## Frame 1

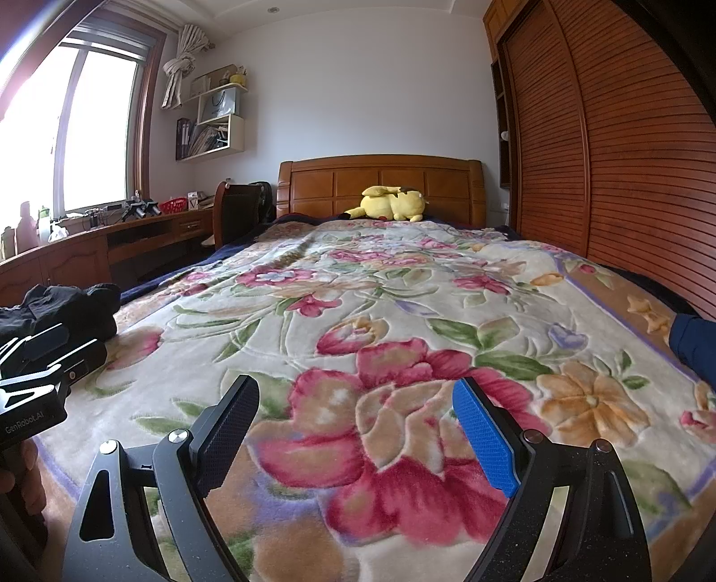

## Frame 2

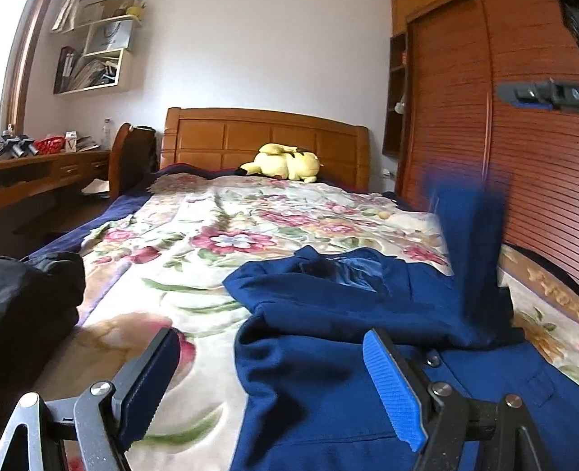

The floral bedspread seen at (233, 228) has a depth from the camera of seventy-seven centimetres.
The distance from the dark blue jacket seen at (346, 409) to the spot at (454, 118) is one hundred fifty-one centimetres.
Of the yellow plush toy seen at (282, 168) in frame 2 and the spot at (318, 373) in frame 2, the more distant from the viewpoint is the yellow plush toy seen at (282, 168) in frame 2.
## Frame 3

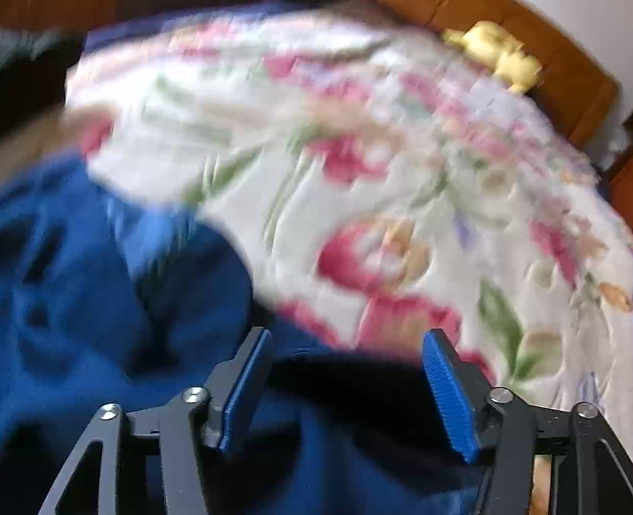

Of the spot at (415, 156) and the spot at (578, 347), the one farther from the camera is the spot at (415, 156).
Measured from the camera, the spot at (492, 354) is twenty-seven centimetres away.
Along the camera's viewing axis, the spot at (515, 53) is ninety-four centimetres out.
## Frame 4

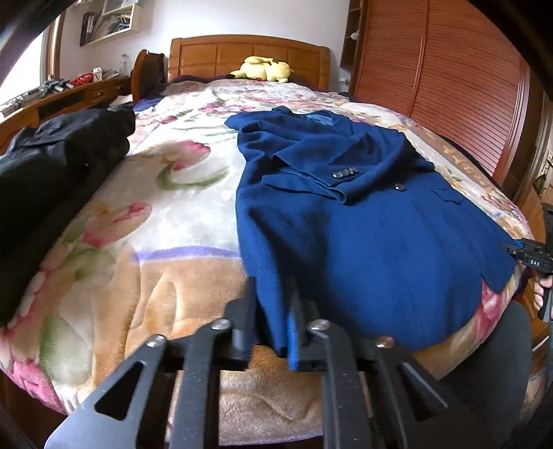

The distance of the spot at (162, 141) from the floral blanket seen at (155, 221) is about twenty-eight centimetres.
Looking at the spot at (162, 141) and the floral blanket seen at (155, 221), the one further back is the spot at (162, 141).
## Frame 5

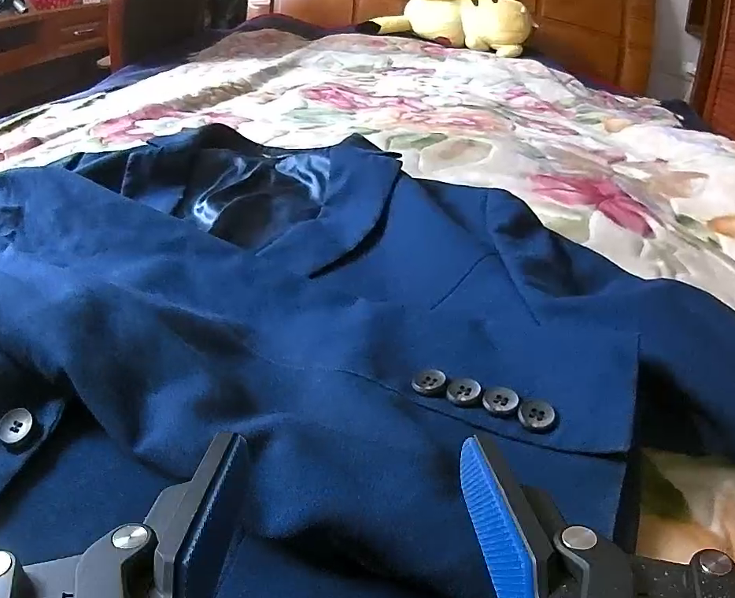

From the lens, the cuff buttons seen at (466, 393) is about fifteen centimetres away.
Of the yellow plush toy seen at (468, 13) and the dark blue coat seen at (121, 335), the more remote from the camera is the yellow plush toy.
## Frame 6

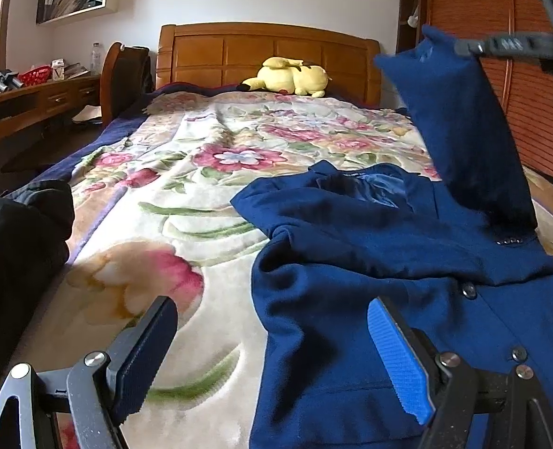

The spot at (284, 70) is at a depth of one hundred forty-one centimetres.
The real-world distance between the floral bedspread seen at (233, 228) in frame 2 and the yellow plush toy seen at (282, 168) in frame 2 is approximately ninety-two centimetres.
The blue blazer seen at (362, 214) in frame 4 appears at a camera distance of twenty-two centimetres.
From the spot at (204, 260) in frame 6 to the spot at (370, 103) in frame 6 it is one hundred seventy-nine centimetres.
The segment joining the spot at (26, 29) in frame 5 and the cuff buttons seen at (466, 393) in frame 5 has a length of one hundred seventy-four centimetres.
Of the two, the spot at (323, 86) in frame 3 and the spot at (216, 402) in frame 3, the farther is the spot at (323, 86) in frame 3.
